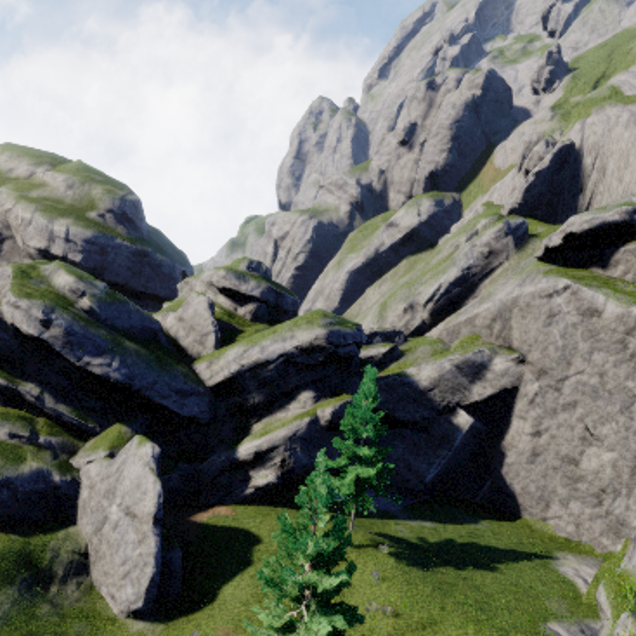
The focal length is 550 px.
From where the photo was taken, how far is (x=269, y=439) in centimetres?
3632

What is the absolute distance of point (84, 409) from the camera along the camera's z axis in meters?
36.1

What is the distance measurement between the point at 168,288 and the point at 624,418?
152 ft

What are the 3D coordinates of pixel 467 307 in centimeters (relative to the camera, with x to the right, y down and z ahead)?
(1310, -74, 5034)

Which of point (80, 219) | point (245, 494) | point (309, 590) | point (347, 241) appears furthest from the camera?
point (347, 241)

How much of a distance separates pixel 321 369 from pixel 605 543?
70.0 feet

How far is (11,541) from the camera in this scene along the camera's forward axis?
29026 millimetres

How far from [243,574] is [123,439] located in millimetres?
11605

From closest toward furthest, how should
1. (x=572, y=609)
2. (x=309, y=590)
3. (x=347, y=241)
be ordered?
1. (x=309, y=590)
2. (x=572, y=609)
3. (x=347, y=241)

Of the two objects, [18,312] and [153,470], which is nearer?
[153,470]

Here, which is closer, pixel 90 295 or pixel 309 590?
pixel 309 590

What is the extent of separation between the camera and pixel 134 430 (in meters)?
35.7

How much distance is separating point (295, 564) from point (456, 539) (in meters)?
19.9

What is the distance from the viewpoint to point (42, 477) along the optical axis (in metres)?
32.0

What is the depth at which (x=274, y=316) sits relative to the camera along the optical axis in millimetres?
48478

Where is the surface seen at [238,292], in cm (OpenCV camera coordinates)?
(-679, -203, 4613)

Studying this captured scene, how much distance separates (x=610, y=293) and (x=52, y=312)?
3650cm

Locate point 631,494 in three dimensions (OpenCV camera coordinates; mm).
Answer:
(19216, 11018, 34683)

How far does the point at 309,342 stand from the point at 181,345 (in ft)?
37.1

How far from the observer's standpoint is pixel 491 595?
94.5 ft

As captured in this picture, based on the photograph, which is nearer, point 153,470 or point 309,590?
point 309,590

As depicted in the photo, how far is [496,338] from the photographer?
148 feet

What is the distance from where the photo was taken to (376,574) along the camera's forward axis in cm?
2879
